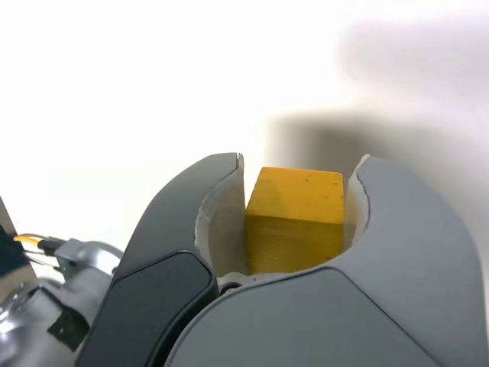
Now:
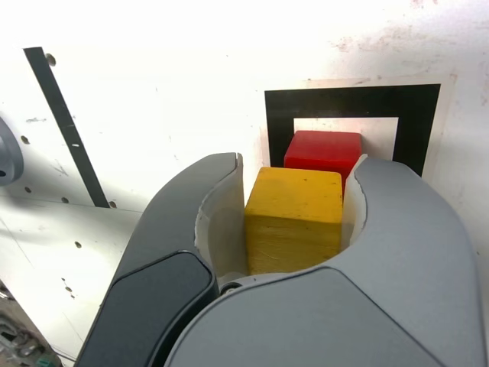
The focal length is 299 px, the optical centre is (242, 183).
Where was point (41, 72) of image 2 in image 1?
hidden
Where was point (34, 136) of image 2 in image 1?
hidden
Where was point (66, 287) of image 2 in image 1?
hidden
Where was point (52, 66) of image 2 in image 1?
hidden
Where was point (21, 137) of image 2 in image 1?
hidden
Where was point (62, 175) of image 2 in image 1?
hidden
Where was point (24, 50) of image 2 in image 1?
hidden
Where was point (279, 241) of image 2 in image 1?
moved
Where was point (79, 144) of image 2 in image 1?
hidden
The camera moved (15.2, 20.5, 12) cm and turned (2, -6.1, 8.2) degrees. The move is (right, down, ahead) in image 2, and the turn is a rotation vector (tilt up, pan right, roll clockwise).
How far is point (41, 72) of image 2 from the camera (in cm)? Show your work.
Match in image 1: hidden, so can't triangulate
Estimated depth ≈ 23.7 cm
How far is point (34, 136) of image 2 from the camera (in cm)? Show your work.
Match in image 1: hidden, so can't triangulate
Estimated depth ≈ 27.9 cm
